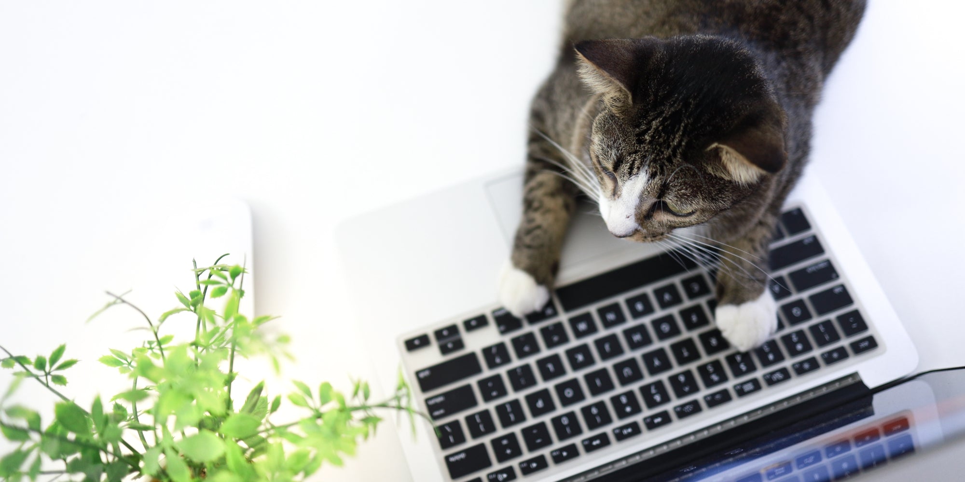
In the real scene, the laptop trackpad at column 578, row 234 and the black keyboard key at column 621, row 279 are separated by 0.045 meters, point to point.
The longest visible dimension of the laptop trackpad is 0.107 meters.
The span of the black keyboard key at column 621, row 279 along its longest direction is 0.086 meters.
